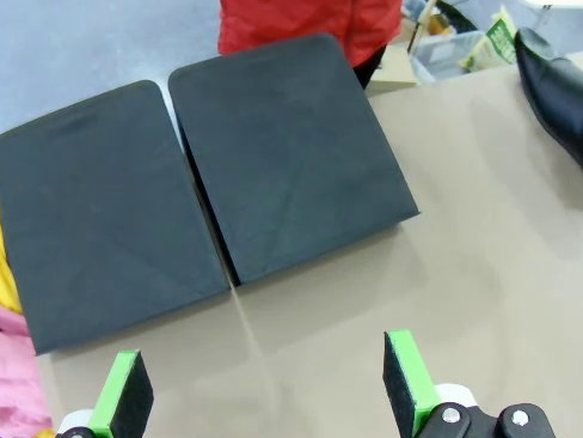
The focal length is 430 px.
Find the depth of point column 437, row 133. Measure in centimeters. 60.6 cm
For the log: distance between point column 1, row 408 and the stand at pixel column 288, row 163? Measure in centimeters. 74.8 cm
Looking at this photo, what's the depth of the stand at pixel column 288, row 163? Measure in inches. 18.2 in
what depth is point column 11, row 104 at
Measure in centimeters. 179.4 cm
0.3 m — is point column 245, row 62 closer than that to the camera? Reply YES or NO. NO
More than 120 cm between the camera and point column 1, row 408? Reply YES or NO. NO
